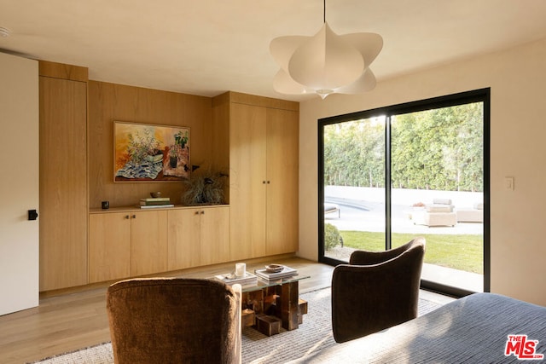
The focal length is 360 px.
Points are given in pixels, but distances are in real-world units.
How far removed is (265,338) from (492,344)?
1716mm

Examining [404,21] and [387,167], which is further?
[387,167]

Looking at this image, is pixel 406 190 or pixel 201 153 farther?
pixel 201 153

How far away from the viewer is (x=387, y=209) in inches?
170

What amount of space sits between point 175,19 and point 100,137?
236 centimetres

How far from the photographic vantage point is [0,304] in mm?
3211

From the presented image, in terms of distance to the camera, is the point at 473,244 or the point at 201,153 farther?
the point at 201,153

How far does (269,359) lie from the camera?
2461 mm

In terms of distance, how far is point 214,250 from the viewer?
4.77m

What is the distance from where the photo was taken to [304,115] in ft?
17.9

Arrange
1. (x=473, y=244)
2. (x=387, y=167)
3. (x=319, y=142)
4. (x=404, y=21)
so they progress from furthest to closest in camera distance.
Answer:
(x=319, y=142) > (x=387, y=167) > (x=473, y=244) > (x=404, y=21)

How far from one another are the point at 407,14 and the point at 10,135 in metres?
3.51

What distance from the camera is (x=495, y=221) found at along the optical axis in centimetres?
332

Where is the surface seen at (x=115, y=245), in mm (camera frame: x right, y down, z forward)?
(-1774, 721, 4043)

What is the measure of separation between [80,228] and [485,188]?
4.11 metres

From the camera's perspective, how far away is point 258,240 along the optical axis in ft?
16.9

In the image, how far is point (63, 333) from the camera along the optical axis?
2.89 meters

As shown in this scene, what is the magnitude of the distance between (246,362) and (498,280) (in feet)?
7.98

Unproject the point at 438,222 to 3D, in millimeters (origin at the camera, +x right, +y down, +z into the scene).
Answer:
(1788, 444, 3885)

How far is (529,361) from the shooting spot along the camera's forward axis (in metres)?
1.31

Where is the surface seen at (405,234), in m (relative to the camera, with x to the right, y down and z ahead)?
(1.55, 0.62, 4.18)

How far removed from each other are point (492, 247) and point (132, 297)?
3208 mm

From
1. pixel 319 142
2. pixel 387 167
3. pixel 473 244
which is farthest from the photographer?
pixel 319 142
